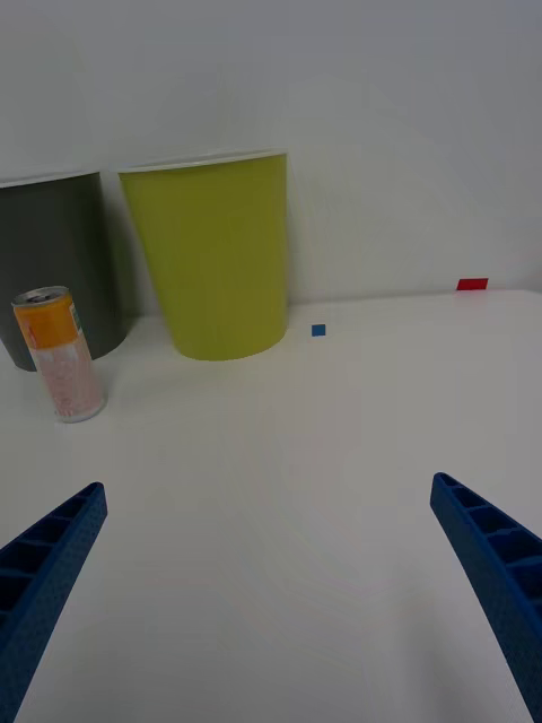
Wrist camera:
### Give me the depth of the spot at pixel [288, 207]. Answer in centimeters.
62.4 centimeters

### Which lies at the greater depth: the spot at pixel [133, 549] or the spot at pixel [70, 371]?
The spot at pixel [70, 371]

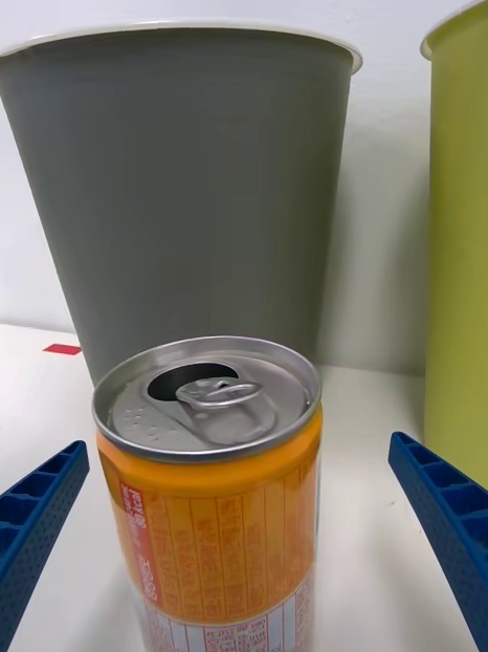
### Give me the depth of the spot at pixel [113, 204]. Answer in centimeters.
17.7 centimeters

### Which lies at the greater depth: the spot at pixel [234, 583] or the spot at pixel [200, 219]?
The spot at pixel [200, 219]

